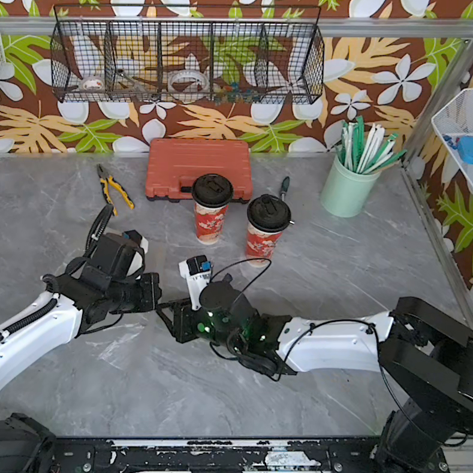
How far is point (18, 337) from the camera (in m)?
0.513
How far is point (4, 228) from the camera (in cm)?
109.0
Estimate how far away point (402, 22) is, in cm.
94.8
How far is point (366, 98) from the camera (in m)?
1.127
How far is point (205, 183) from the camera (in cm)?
93.2
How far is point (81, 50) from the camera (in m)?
0.981
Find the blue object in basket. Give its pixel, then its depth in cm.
(472, 150), 87.2 cm
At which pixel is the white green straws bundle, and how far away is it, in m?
(363, 147), 1.023 m
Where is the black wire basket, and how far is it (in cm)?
(110, 52), 98.2 cm
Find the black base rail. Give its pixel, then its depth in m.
(99, 464), 0.762 m
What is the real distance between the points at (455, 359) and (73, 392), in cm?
64.5
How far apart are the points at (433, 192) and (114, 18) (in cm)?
92.5
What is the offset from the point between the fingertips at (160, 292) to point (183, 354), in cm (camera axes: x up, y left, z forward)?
-12.6, -4.5, 1.6
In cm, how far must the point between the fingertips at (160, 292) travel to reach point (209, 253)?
21.2
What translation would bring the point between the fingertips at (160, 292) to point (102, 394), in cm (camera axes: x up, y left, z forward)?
-18.8, 11.1, -3.1
